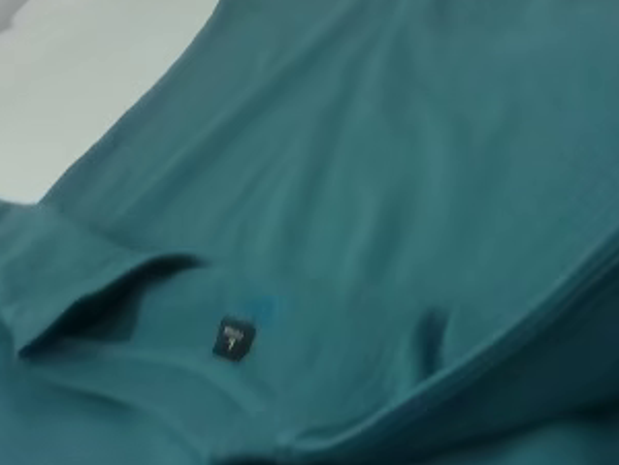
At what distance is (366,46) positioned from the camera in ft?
1.88

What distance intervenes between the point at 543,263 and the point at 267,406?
96 millimetres

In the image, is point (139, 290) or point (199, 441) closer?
point (199, 441)

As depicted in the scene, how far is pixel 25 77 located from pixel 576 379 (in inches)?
25.82

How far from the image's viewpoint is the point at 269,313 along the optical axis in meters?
0.44

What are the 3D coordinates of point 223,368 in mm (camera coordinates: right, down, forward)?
(-29, 46, 421)

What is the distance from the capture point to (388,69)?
543mm

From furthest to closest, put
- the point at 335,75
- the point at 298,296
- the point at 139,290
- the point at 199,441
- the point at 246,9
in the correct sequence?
the point at 246,9
the point at 335,75
the point at 139,290
the point at 298,296
the point at 199,441

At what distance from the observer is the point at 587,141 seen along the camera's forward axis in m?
0.42

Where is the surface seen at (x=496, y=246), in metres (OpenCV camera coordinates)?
(0.060, 0.005, 0.398)

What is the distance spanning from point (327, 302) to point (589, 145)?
0.333ft

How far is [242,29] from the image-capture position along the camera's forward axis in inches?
26.71

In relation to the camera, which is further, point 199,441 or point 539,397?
point 199,441

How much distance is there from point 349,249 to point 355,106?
0.352ft

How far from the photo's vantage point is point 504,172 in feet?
1.41

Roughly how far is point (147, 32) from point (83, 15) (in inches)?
5.53

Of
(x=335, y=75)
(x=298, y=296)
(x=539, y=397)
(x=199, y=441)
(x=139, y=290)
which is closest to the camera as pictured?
(x=539, y=397)

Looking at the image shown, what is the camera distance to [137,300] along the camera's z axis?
19.28 inches

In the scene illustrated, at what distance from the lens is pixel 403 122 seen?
497 millimetres

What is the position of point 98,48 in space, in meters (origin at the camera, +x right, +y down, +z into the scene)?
(-0.143, -0.124, 0.847)

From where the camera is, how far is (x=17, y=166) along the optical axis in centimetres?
75.9

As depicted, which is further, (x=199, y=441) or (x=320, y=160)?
(x=320, y=160)

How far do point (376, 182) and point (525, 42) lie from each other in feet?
0.28
